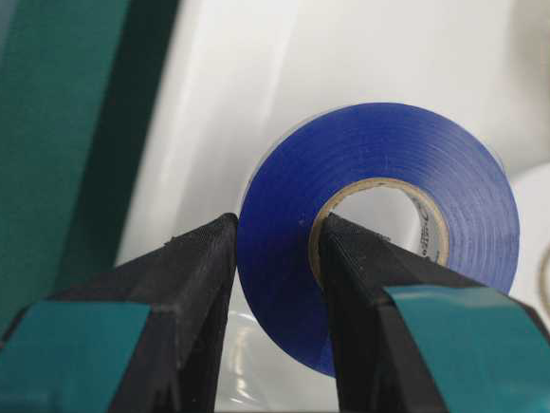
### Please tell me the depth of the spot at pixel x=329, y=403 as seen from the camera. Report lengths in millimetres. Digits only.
201

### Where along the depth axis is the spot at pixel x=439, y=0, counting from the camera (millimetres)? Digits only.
201

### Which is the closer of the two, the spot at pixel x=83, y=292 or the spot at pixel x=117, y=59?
spot at pixel x=83, y=292

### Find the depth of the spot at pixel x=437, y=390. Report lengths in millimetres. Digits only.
69

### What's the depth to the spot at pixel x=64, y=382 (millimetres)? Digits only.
71

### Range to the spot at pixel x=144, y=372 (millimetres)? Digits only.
74

